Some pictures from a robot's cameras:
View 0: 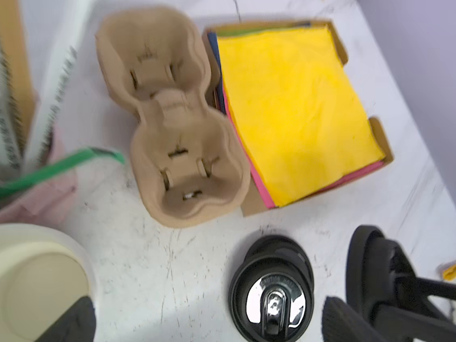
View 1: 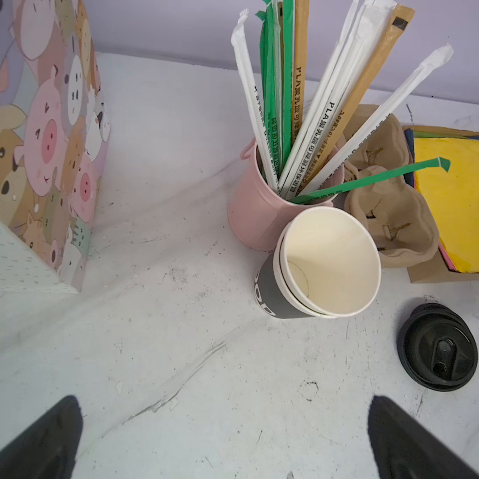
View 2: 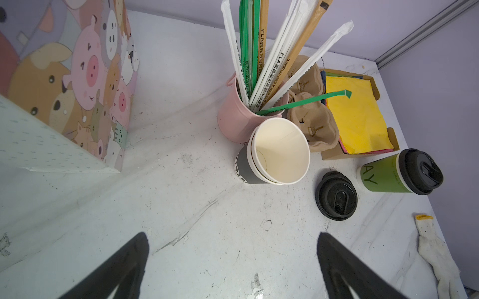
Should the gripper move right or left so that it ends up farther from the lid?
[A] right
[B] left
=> [B]
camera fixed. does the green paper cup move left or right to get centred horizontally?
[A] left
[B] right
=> [A]
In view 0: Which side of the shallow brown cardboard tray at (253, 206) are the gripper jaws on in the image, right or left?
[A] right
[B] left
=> [B]
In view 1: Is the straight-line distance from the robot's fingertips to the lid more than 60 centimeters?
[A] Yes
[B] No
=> [B]
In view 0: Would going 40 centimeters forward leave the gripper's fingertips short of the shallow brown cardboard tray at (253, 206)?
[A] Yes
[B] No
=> [B]
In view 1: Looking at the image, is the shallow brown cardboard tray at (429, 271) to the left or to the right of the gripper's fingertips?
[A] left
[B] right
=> [B]
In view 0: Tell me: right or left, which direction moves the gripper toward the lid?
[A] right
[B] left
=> [A]
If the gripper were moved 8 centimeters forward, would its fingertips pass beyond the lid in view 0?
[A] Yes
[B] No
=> [B]
